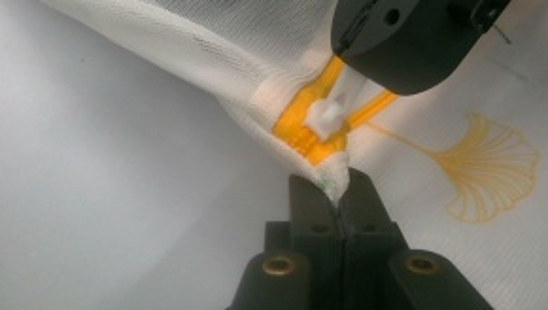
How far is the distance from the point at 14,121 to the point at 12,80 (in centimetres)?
1.9

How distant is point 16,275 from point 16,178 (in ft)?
0.104

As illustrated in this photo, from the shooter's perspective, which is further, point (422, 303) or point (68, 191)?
point (68, 191)

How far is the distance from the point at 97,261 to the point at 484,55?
164mm

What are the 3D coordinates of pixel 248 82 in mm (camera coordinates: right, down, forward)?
(-6, -17, 95)

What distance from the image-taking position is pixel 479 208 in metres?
0.133

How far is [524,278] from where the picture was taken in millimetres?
122

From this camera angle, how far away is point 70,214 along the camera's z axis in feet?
0.410

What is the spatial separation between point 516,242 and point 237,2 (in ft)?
0.401

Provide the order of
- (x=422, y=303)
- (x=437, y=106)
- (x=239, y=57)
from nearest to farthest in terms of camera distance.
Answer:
(x=422, y=303) → (x=239, y=57) → (x=437, y=106)

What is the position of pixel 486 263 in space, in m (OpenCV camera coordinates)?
(0.066, 0.034, 0.124)

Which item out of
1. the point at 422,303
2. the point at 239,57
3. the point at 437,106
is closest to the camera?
the point at 422,303

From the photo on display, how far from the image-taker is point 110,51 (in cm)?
15.9

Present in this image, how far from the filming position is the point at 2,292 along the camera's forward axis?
4.42 inches

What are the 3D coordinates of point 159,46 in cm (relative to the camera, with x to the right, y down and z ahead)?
(-2.8, -2.7, 10.2)

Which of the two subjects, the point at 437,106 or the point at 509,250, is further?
the point at 437,106

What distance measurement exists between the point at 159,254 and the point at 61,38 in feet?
0.317

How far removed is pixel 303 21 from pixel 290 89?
0.063 m

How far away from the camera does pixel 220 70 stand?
0.323 ft

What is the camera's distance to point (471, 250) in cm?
12.6

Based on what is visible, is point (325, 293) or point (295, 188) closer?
point (325, 293)

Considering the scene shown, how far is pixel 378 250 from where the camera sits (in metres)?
0.075

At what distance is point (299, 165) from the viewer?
9.6 centimetres
